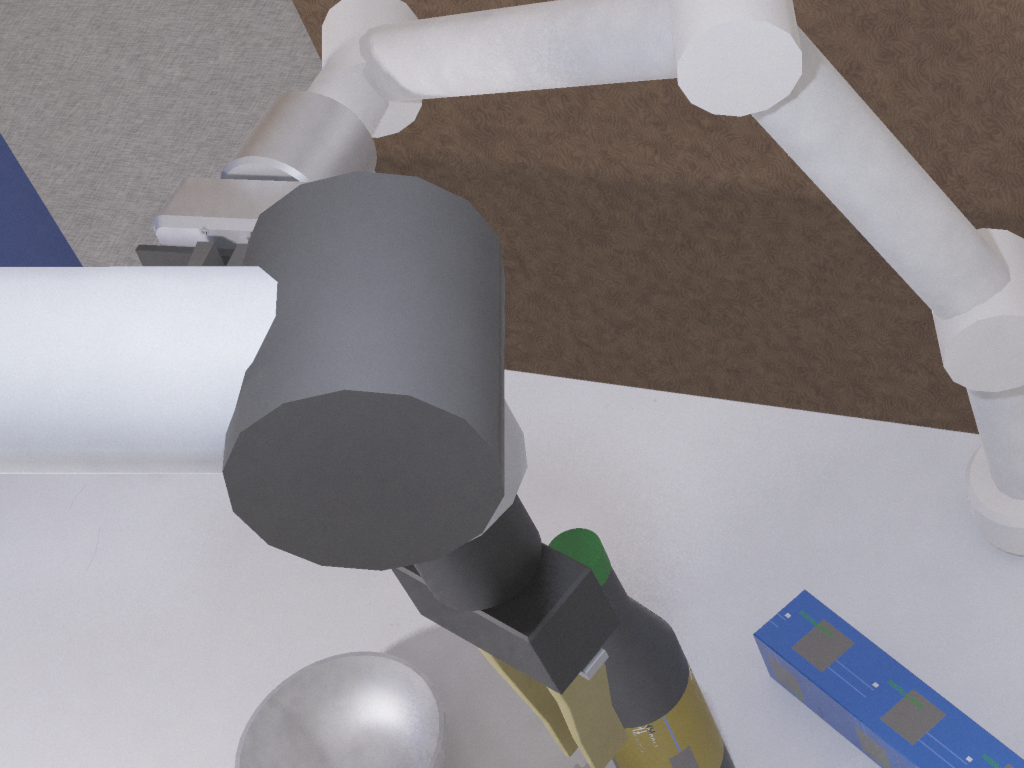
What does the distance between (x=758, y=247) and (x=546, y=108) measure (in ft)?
0.67

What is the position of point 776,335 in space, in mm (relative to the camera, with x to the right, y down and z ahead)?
(220, -40, 2233)

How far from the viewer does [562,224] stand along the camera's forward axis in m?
2.23

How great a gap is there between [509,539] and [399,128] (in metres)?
0.58

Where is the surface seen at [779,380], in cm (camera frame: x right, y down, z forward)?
(22.8, -0.3, 228.2)

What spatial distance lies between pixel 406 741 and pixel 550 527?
0.561 ft

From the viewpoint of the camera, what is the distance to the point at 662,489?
166.7 centimetres

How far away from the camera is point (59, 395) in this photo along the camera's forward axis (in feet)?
3.29

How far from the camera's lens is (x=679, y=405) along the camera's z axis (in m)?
1.71

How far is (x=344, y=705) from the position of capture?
1.61 metres

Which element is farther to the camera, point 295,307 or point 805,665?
point 805,665

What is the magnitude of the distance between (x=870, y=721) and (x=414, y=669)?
279 mm

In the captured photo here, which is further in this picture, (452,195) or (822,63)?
(822,63)

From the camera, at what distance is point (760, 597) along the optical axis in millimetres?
1589

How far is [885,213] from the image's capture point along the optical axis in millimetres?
1359

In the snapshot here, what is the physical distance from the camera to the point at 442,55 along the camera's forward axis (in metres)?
1.50

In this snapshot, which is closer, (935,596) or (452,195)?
(452,195)
